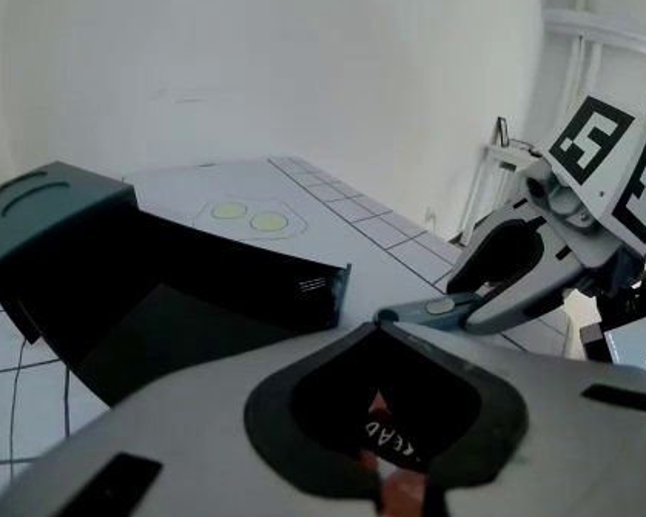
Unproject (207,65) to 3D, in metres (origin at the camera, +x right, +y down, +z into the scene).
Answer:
(-0.236, -0.342, 0.333)

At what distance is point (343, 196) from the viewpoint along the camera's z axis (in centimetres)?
37.0

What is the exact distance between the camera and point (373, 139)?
63.1 cm

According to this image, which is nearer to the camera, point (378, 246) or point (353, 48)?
point (378, 246)

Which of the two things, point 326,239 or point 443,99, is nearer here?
point 326,239

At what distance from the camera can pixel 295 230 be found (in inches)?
11.02

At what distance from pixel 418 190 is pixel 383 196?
0.227 m

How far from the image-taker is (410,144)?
0.728 meters

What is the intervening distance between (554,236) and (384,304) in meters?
0.141

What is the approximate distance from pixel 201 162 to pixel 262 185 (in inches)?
7.09

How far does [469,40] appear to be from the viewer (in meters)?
0.565

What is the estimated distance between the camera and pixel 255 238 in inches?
10.30

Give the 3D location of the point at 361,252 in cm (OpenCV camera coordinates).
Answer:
(4.2, -0.6, 25.4)

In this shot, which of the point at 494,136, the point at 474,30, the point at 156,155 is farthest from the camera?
the point at 494,136

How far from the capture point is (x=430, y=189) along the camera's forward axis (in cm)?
95.5

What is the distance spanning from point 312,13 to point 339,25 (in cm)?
7.8

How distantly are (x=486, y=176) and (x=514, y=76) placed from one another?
0.735m

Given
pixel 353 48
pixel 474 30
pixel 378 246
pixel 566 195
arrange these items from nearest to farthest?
1. pixel 566 195
2. pixel 378 246
3. pixel 353 48
4. pixel 474 30

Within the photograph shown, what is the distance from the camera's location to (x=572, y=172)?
0.264ft

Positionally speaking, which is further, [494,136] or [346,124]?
[494,136]

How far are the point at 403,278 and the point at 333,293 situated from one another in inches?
3.43

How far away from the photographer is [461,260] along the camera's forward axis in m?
0.188

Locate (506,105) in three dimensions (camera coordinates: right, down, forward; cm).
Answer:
(116.6, -96.2, 99.0)
